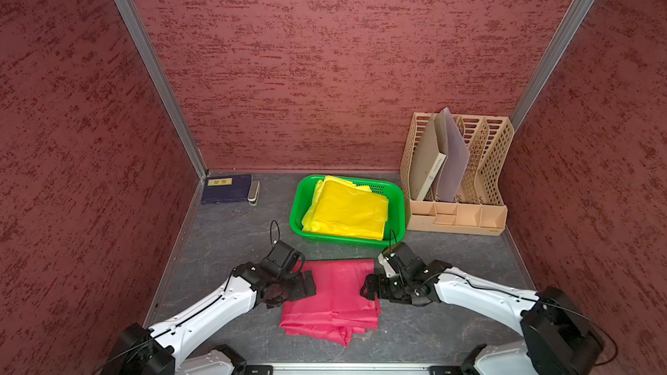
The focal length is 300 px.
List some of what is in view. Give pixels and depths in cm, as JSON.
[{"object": "plain yellow folded raincoat", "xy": [339, 207], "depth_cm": 102.0}, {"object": "dark blue book", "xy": [227, 188], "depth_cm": 116.9}, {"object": "white binder folder", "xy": [423, 173], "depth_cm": 96.7}, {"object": "beige desk file organizer", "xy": [480, 208], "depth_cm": 101.0}, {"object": "green plastic basket", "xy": [387, 186], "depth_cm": 106.5}, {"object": "lilac plastic folder", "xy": [457, 157], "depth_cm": 95.0}]
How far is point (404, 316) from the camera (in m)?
0.865
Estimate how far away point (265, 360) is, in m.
0.790
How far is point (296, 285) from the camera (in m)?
0.750
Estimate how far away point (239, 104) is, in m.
1.025
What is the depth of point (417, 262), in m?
0.695
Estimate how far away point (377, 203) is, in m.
1.043
